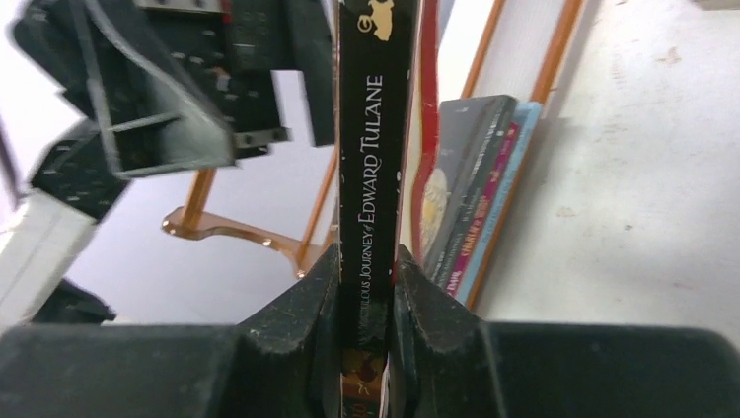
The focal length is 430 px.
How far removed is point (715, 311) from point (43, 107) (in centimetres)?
94.4

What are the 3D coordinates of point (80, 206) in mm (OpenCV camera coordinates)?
(-225, -2, 333)

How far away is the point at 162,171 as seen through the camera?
19.5cm

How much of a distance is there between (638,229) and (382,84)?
0.897ft

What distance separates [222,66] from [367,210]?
0.20 m

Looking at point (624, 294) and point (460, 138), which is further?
point (460, 138)

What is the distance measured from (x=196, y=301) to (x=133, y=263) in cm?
13.0

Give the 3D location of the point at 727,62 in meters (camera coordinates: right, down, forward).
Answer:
(0.222, -0.091, 0.258)

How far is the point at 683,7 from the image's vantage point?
0.30 meters

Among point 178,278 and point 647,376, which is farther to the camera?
point 178,278

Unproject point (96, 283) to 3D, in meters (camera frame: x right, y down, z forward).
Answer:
(-0.487, 0.132, 0.764)

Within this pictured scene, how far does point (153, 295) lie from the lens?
2.580 ft

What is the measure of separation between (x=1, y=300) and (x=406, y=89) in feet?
1.57

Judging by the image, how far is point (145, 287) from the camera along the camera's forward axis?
78.1 cm

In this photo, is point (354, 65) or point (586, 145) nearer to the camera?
point (354, 65)

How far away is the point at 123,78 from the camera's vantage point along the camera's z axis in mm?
202

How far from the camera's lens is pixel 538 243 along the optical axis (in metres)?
0.37

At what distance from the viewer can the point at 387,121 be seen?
0.08m

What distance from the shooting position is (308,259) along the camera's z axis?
475 mm

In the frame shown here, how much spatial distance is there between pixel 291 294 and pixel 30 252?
385 mm

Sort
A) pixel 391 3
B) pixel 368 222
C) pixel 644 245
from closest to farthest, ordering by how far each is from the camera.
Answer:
pixel 391 3, pixel 368 222, pixel 644 245

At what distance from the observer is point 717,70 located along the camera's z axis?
263 mm

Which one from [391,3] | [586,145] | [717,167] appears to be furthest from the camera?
[586,145]
